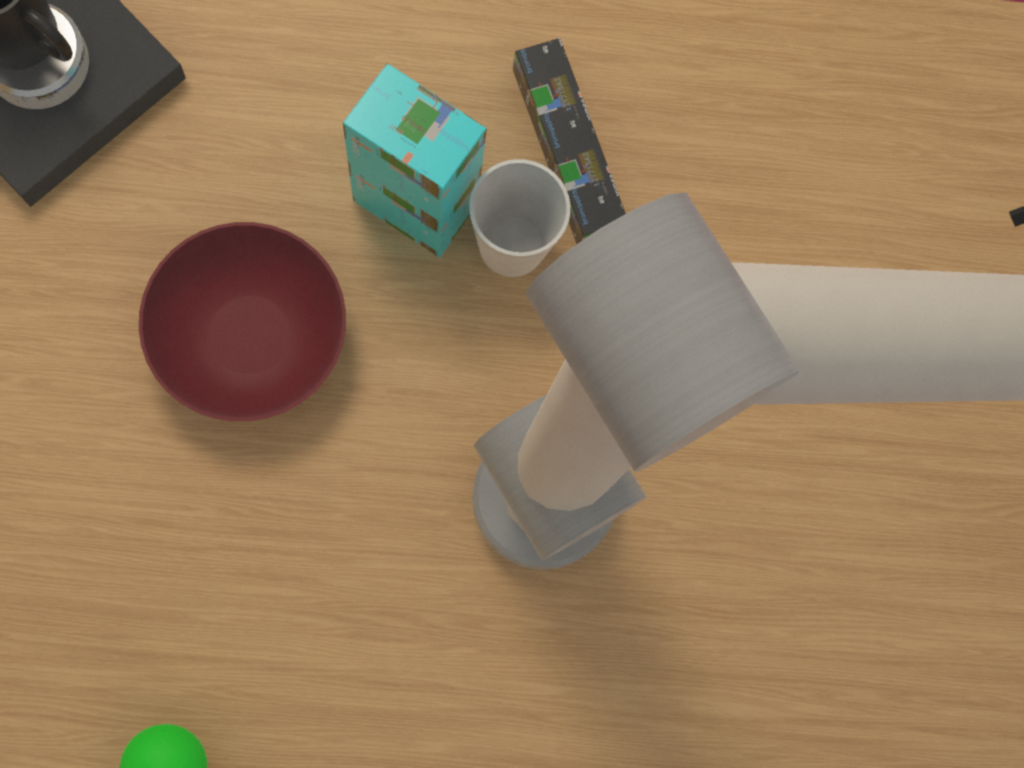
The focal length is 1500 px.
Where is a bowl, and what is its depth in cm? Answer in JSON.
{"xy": [242, 321], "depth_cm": 126.8}
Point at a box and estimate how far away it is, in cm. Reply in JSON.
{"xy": [413, 159], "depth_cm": 111.9}
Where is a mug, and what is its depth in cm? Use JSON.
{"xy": [29, 34], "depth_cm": 119.2}
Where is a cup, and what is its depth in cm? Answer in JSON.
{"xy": [518, 215], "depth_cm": 129.9}
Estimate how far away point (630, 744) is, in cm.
122.1
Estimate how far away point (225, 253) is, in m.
1.258
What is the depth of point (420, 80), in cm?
132.6
